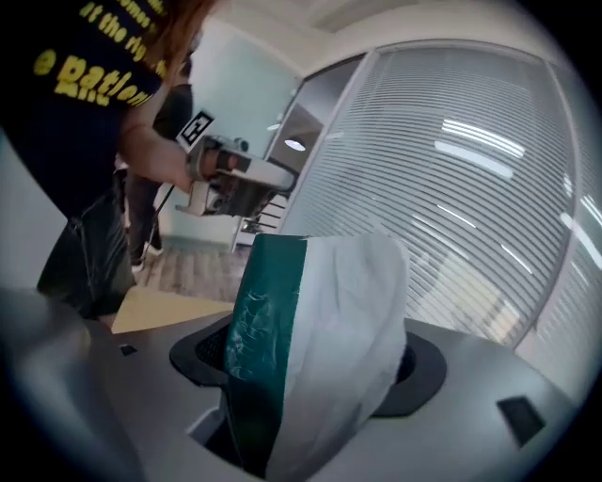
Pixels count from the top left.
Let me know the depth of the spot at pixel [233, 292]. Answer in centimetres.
approx. 99.2 centimetres
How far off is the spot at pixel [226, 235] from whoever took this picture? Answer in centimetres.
approx. 124.9 centimetres
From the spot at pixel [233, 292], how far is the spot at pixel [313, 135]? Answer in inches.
approx. 73.6 inches
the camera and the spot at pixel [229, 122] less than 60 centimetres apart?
no
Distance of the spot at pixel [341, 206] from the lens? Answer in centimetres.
approx. 60.1 centimetres
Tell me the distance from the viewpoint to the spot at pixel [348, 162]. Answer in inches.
approx. 23.1 inches
